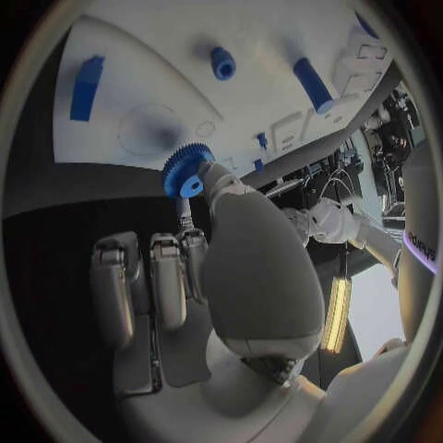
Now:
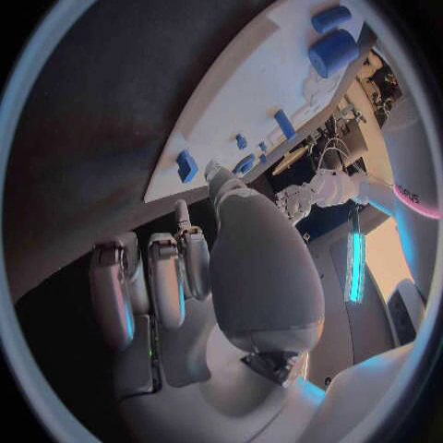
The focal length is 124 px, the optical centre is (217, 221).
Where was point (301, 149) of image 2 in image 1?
[294, 180]
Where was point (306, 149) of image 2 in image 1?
[301, 181]
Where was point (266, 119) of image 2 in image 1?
[282, 66]
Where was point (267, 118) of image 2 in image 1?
[284, 64]
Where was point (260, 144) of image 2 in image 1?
[260, 136]
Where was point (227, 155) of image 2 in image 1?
[206, 122]
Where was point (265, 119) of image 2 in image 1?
[281, 64]
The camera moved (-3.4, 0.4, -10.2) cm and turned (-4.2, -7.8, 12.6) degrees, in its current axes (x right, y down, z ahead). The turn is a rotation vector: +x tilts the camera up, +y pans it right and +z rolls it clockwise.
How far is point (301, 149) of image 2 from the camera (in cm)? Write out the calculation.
Same point in image 1: (294, 180)
Lens distortion: too large to triangulate
Depth ~ 128.1 cm
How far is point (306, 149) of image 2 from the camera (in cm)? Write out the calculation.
Same point in image 1: (301, 181)
Lens distortion: too large to triangulate
Depth ~ 125.2 cm
